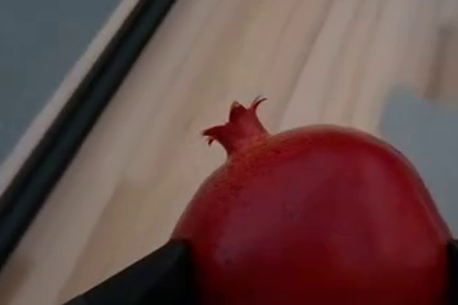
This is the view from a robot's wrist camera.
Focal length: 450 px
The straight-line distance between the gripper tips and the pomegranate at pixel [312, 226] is 2 centimetres.
